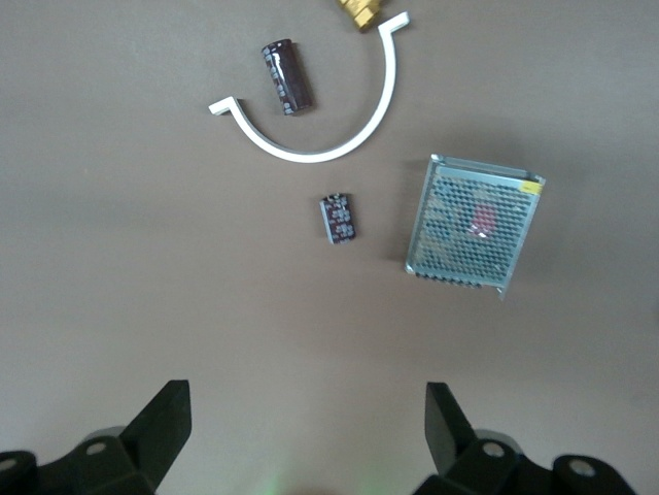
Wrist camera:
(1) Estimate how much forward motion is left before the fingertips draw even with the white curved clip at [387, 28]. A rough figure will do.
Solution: about 0.20 metres
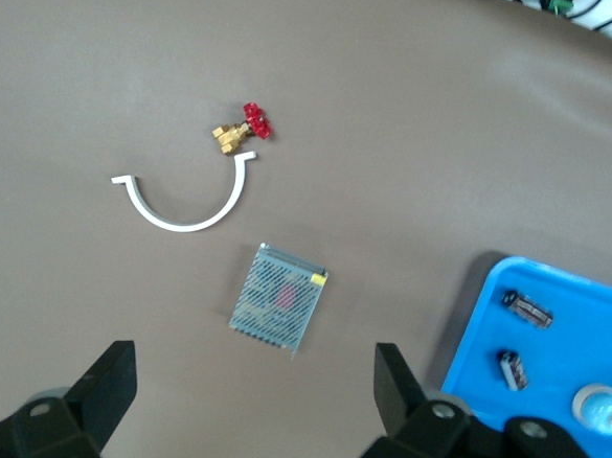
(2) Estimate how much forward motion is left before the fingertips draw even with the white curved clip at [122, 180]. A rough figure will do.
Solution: about 0.39 metres
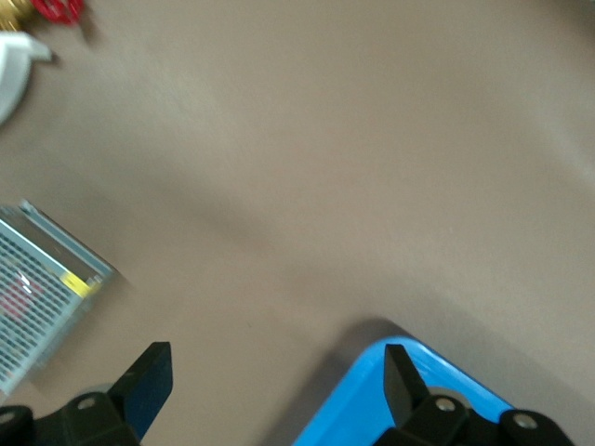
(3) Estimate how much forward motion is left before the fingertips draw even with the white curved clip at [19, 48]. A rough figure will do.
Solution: about 0.13 metres
